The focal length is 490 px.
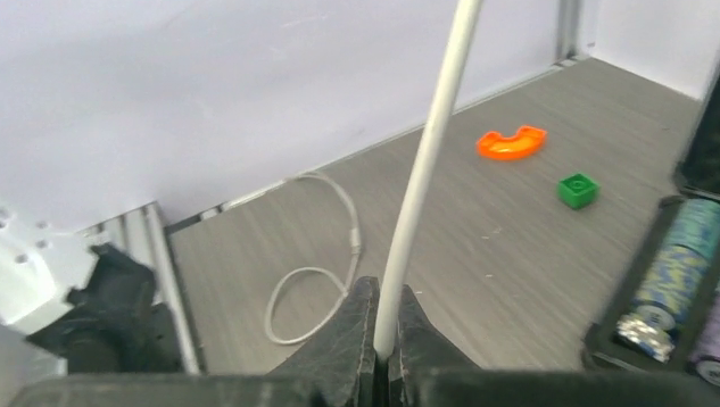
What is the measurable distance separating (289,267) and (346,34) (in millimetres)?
344

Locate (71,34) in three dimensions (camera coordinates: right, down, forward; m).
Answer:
(-0.318, -0.186, 0.575)

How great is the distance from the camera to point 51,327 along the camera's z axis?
0.354 meters

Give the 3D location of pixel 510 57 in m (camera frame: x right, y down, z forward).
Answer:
(0.257, -0.249, 0.840)

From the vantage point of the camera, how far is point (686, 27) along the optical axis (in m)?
0.655

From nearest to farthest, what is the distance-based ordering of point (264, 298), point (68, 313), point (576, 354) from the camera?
point (68, 313)
point (576, 354)
point (264, 298)

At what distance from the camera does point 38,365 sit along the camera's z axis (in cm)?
52.1

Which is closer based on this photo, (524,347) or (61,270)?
(61,270)

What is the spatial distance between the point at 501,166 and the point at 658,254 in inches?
10.08

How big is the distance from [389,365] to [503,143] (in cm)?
58.9

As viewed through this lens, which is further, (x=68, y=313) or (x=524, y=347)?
(x=524, y=347)

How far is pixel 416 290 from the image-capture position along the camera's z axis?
0.495 metres

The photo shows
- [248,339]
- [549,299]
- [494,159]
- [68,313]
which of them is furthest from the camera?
[494,159]

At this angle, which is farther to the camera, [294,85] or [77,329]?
[294,85]

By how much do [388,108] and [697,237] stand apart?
50.2cm

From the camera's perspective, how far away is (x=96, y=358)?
0.362m

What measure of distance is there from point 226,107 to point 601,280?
0.514 m

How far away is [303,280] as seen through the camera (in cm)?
53.9

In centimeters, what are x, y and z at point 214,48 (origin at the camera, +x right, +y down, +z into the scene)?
(-18.1, -19.4, 64.2)

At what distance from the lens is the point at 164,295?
0.560m

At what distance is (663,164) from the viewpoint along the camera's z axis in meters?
0.567

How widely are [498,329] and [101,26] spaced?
1.773 ft

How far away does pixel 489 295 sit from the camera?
0.471 meters
